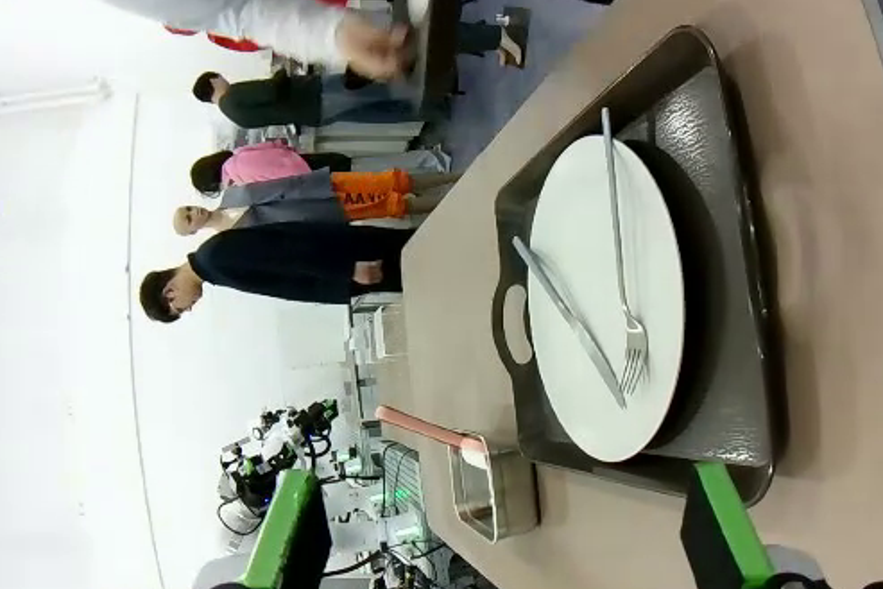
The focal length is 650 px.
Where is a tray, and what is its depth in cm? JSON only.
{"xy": [677, 102], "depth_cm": 42.0}
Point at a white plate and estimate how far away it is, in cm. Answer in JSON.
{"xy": [574, 242], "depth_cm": 55.2}
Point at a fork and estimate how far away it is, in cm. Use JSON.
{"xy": [636, 335], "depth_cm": 46.9}
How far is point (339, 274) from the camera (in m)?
2.371
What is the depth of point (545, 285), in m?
0.595
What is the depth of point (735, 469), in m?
0.389
